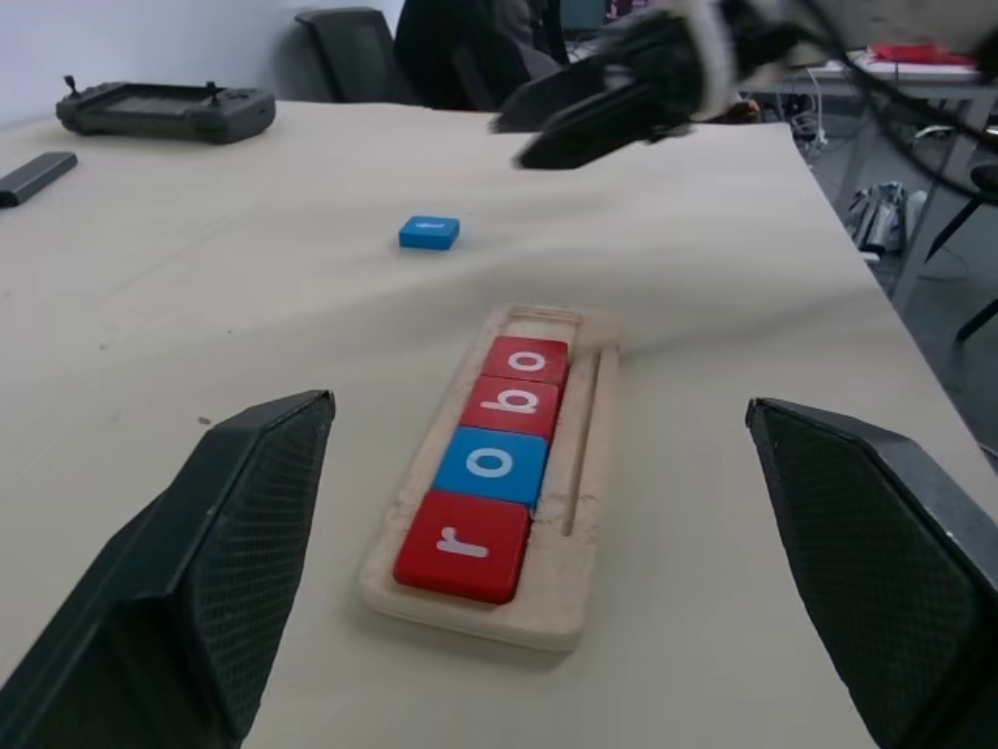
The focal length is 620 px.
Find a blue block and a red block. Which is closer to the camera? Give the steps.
Blue block: at (490, 464), depth ≈ 19.7 cm
Red block: at (465, 542), depth ≈ 17.0 cm
Compare the depths: 17.0 < 19.7
Closer to the camera: red block
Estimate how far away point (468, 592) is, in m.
0.159
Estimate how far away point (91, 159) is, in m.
0.556
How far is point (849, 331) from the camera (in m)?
0.305
